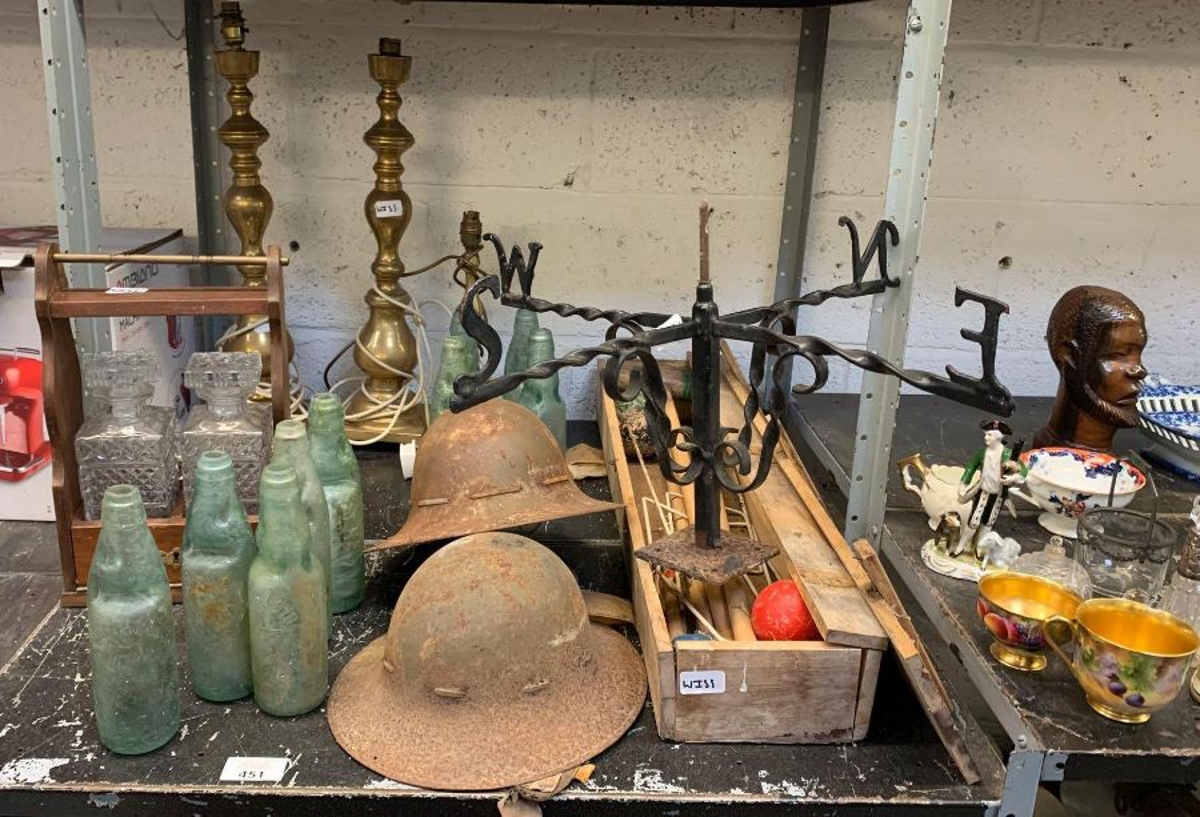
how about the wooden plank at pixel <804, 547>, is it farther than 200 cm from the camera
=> nope
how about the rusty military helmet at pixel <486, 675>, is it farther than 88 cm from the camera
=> yep
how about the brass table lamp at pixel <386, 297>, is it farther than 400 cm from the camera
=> nope
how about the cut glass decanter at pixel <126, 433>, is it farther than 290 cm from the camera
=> nope
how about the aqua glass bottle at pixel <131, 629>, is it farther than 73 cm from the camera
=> yep
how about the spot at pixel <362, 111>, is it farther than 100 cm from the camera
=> yep
